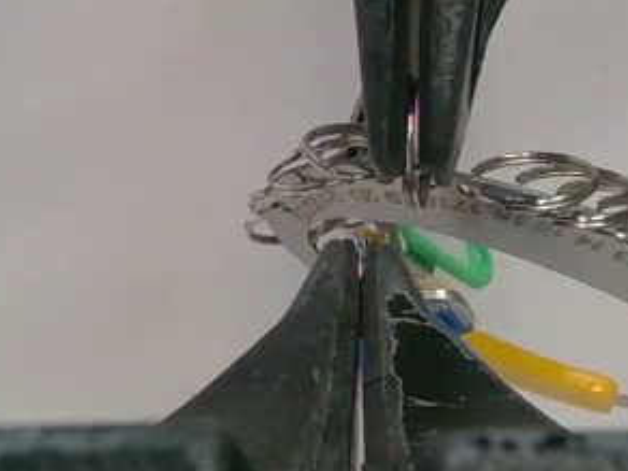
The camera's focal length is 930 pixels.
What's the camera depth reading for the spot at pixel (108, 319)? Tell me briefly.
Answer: I'd say 54.0 centimeters.
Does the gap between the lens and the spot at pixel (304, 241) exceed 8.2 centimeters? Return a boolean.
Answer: True
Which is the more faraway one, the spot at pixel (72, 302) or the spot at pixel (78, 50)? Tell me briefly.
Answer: It would be the spot at pixel (78, 50).
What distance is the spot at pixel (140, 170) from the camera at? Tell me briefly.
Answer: Maybe 58.3 centimeters.
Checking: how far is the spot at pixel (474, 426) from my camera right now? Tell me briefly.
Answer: It's 7.9 centimeters away.
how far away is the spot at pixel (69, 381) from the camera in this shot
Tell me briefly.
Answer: 53.6 centimeters from the camera.
